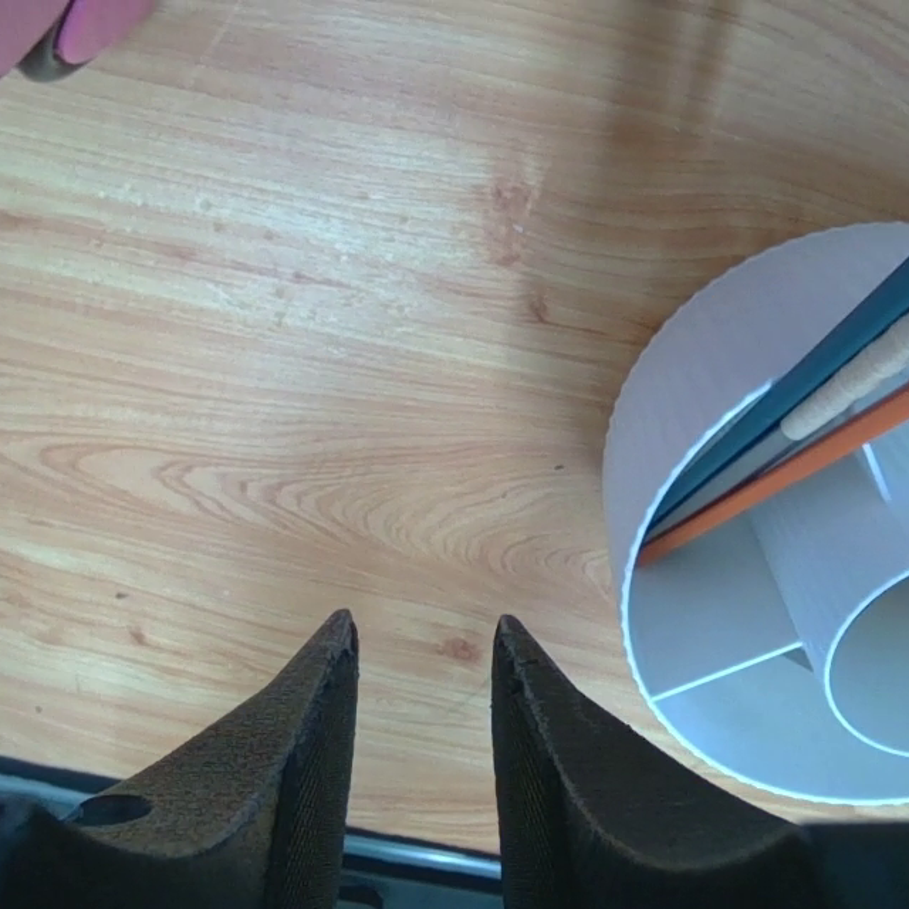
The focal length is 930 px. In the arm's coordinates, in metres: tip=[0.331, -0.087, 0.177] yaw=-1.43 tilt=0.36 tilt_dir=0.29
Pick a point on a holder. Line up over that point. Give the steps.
Holder: at (725, 362)
Going straight down, the gripper lands at: (460, 319)
Error right in the picture ≈ 0.065 m
Error up in the picture ≈ 0.015 m, after correcting for the viewing angle (in raw pixels, the point is below the landing spot)
Picture right, in the arm's axes = (cos(yaw), sin(yaw)) = (cos(-1.43), sin(-1.43)) = (0.140, -0.990)
Picture up, in the arm's axes = (-sin(yaw), cos(yaw)) = (0.990, 0.140)
Move = error right × picture right + error up × picture up = 0.065 × (0.140, -0.990) + 0.015 × (0.990, 0.140) = (0.024, -0.062) m
Target = tip + move = (0.331, -0.087) + (0.024, -0.062) = (0.355, -0.149) m
Distance to move = √(0.024² + (-0.062)²) = 0.066 m
Lined up before the move (within 0.02 m)? 0.066 ≥ 0.02, so no
